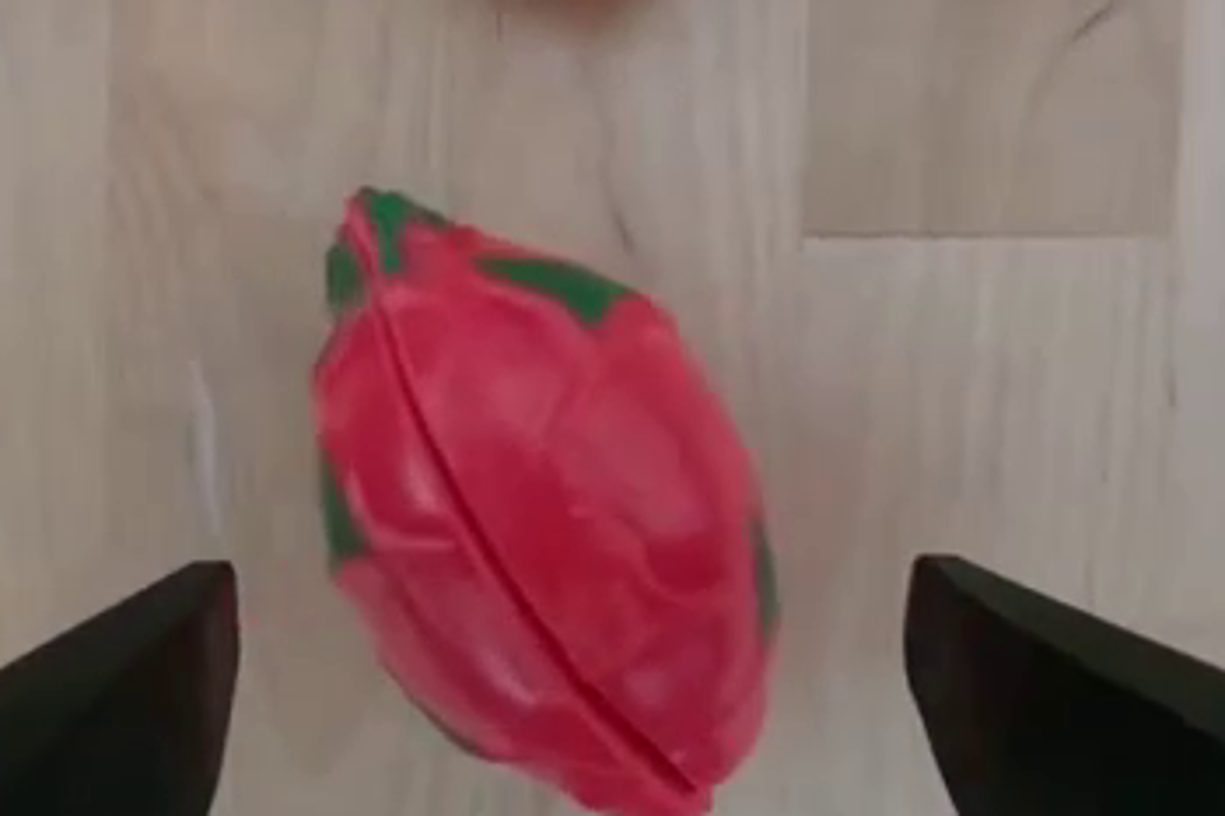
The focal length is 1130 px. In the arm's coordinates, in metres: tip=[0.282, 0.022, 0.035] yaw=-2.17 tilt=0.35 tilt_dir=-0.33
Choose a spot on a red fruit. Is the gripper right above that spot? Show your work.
Red fruit: at (551, 562)
Going straight down, the gripper lands at: (570, 602)
Gap right in the picture: about -0.001 m
Gap up in the picture: about 0.004 m
Picture right, in the arm's axes = (cos(yaw), sin(yaw)) = (cos(-2.17), sin(-2.17)) = (-0.564, -0.826)
Picture up, in the arm's axes = (-sin(yaw), cos(yaw)) = (0.826, -0.564)
Move = gap right * picture right + gap up * picture up = -0.001 * (-0.564, -0.826) + 0.004 * (0.826, -0.564) = (0.004, -0.001) m
Target = tip + move = (0.282, 0.022) + (0.004, -0.001) = (0.286, 0.021) m
Length of the move = sqrt(0.004^2 + (-0.001)^2) = 0.004 m
Lined up (within 0.02 m)? 0.004 < 0.02, so yes
